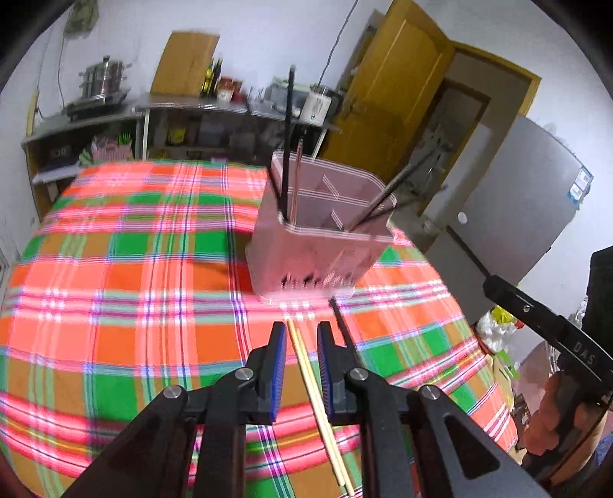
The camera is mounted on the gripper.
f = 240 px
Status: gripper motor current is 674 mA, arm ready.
Compared with point (x=224, y=388), is point (x=158, y=366) closer to the camera?
Answer:
no
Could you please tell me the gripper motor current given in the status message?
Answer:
The gripper motor current is 674 mA.
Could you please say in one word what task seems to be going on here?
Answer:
Sorting
Point (x=317, y=308) closer than 0.4 m to the lens?
Answer:
yes
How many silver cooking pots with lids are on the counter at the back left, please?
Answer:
One pot.
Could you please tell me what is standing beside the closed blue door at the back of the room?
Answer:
The door is brown and open.
Which lies at the greater depth: point (x=222, y=181) or point (x=313, y=327)?
Answer:
point (x=222, y=181)
The pink utensil holder at (x=322, y=245) — depth? Give it in metres.
Answer:
0.227 m
